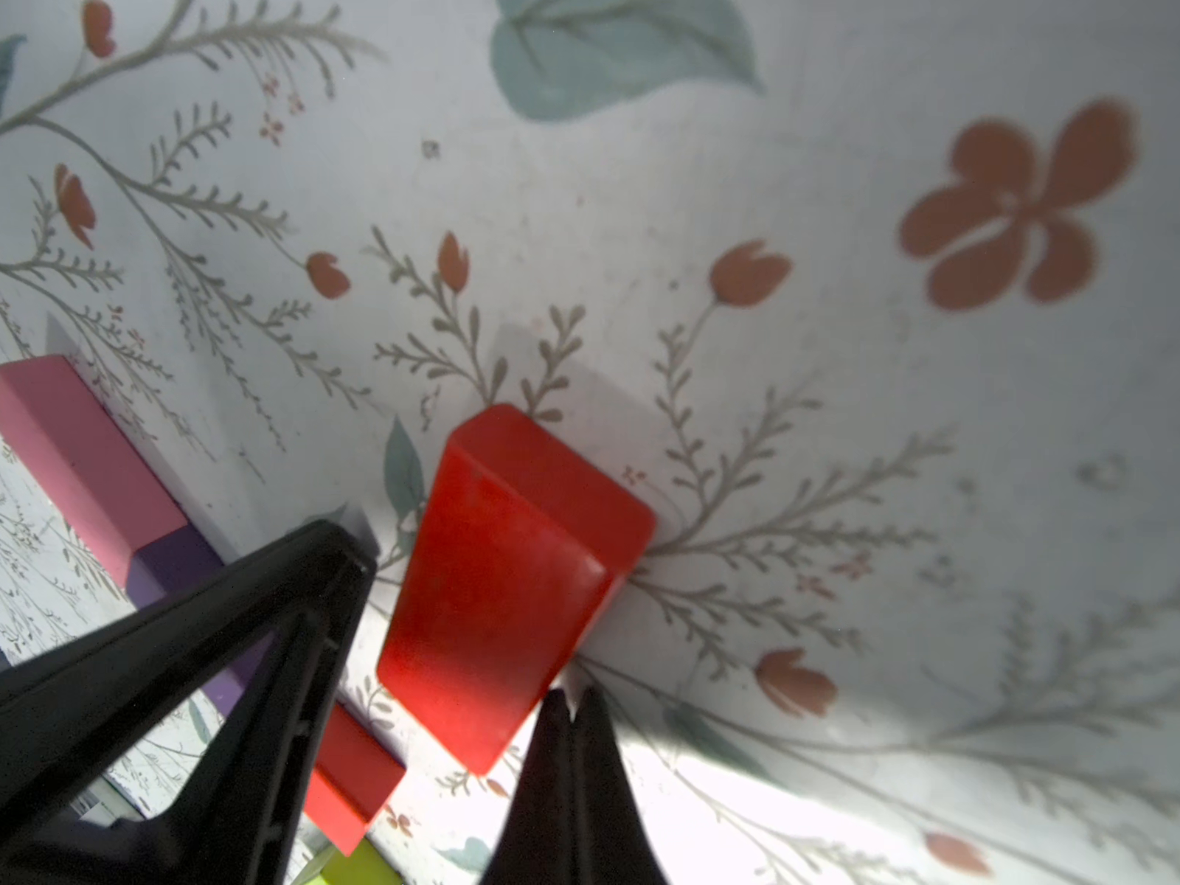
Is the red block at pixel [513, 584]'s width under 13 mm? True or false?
False.
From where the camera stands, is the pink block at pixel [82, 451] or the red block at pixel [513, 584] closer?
red block
